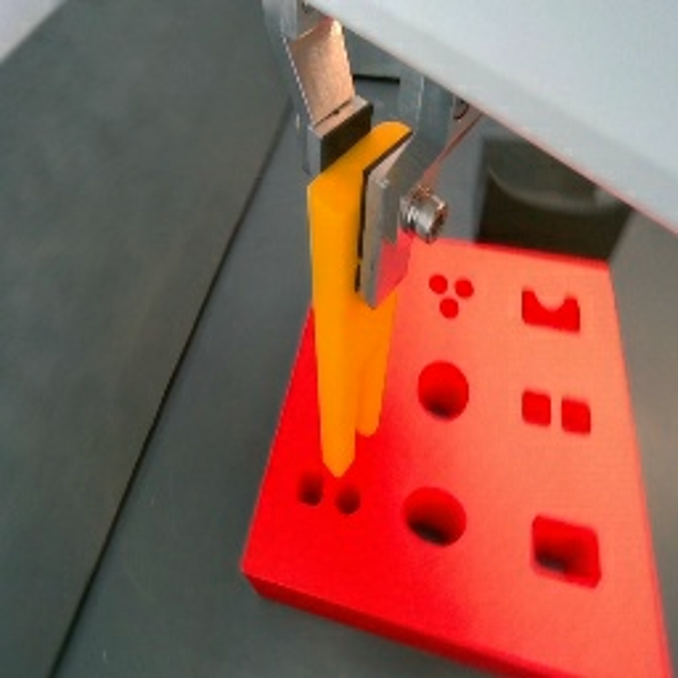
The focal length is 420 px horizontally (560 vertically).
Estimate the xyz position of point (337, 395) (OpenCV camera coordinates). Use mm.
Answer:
(3, 18, 184)

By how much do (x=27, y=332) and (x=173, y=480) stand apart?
134 mm

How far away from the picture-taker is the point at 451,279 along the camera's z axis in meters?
0.34

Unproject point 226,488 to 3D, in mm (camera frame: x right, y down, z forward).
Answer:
(-82, 87, 326)

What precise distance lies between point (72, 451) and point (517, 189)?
1.480 feet

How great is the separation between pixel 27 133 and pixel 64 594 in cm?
26.4

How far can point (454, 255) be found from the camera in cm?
34.8

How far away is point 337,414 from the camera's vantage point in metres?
0.20

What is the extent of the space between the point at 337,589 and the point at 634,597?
6.43 inches

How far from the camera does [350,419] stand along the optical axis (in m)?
0.21

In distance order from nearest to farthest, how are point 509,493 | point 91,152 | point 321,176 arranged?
point 321,176 → point 509,493 → point 91,152

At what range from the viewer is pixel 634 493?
250mm

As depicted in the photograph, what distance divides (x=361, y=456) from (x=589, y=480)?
0.14 meters

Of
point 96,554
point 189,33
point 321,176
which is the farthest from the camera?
point 189,33

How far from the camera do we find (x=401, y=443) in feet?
0.91

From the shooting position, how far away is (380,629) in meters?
0.25

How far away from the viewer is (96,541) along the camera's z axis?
0.997ft

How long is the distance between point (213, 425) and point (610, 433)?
0.29 metres

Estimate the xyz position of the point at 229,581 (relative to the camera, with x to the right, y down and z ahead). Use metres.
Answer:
(-0.073, 0.128, 0.294)

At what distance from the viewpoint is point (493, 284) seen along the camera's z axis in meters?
0.33

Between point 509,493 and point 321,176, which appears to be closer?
point 321,176

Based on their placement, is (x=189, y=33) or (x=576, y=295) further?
(x=189, y=33)
